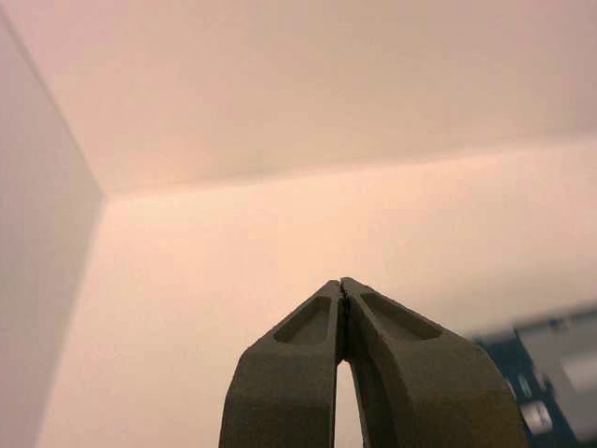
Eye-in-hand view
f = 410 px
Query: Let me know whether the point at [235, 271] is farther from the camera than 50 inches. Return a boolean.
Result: false
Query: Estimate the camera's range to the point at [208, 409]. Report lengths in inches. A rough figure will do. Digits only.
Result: 18
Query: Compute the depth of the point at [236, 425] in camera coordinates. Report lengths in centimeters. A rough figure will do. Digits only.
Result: 7
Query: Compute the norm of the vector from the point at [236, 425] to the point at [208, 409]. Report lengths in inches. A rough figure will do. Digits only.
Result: 17
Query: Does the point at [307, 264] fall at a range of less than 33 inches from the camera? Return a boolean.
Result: true
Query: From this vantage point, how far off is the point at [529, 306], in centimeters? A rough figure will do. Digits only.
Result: 49
